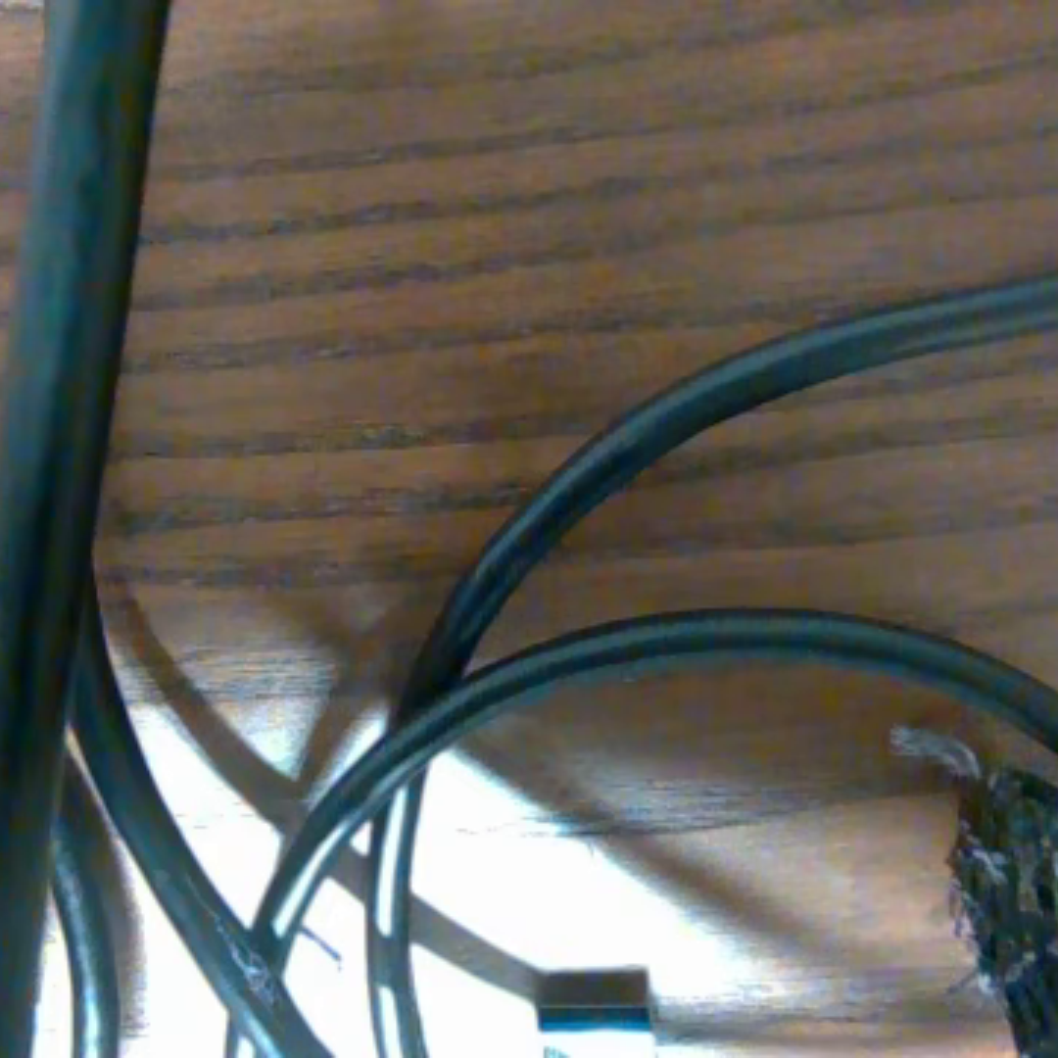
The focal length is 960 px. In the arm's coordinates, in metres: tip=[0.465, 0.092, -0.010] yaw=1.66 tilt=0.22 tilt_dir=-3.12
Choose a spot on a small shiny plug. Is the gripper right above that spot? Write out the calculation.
Small shiny plug: at (601, 1012)
Spot straight below the gripper: (468, 861)
Offset right in the image ~ 0.013 m
Offset up in the image ~ -0.018 m
Image right, in the arm's axes = (cos(yaw), sin(yaw)) = (cos(1.66), sin(1.66)) = (-0.089, 0.996)
Image up, in the arm's axes = (-sin(yaw), cos(yaw)) = (-0.996, -0.089)
Move = offset right * image right + offset up * image up = 0.013 * (-0.089, 0.996) + (-0.018) * (-0.996, -0.089) = (0.017, 0.015) m
Goal = tip + move = (0.465, 0.092) + (0.017, 0.015) = (0.482, 0.107) m
Length of the move = sqrt(0.017**2 + 0.015**2) = 0.023 m
Lined up (within 0.02 m)? 0.023 >= 0.02, so no
